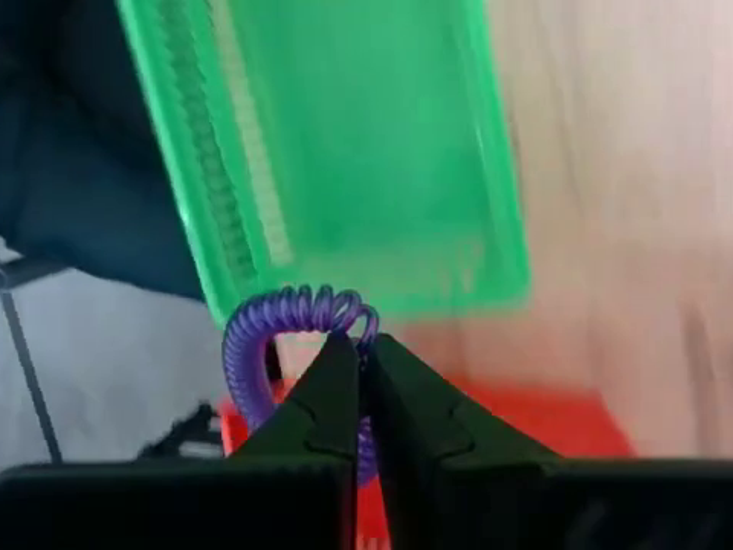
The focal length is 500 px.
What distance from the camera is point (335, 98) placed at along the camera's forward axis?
0.669 feet

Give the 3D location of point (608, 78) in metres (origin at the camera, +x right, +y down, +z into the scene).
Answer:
(0.081, -0.066, 0.174)

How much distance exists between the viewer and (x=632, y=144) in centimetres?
17.8

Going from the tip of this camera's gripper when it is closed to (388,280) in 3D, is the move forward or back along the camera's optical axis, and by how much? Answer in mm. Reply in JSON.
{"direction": "forward", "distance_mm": 108}

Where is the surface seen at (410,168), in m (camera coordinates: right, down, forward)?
(0.017, -0.043, 0.202)

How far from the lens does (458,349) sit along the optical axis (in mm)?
218

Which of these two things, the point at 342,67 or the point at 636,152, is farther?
the point at 342,67

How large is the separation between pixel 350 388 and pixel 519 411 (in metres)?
0.146

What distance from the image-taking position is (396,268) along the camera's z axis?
0.216 m

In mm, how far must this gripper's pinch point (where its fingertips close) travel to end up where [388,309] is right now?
110

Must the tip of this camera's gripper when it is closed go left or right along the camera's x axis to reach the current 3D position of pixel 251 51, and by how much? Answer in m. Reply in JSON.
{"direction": "left", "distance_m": 0.050}

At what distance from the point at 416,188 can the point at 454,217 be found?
0.76 inches

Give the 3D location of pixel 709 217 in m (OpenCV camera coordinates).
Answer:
(0.115, -0.019, 0.177)

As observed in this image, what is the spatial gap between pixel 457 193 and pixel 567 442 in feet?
0.336

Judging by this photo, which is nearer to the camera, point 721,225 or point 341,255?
point 721,225

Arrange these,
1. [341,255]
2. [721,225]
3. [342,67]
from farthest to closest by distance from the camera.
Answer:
1. [341,255]
2. [342,67]
3. [721,225]

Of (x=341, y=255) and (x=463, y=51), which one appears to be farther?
(x=341, y=255)

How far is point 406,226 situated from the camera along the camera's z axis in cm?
21.1

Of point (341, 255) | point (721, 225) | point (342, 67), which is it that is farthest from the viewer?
point (341, 255)

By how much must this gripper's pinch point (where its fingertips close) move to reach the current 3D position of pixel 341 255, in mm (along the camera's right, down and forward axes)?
(-11, -26, 112)

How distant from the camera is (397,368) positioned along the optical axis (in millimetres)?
87

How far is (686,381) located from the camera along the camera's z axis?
19.4cm

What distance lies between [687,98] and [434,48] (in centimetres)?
8.5

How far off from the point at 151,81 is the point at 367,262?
11.1 cm

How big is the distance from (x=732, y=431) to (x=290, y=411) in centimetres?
19.4

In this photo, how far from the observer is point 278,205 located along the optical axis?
0.222 meters

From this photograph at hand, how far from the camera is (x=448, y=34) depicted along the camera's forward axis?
184 mm
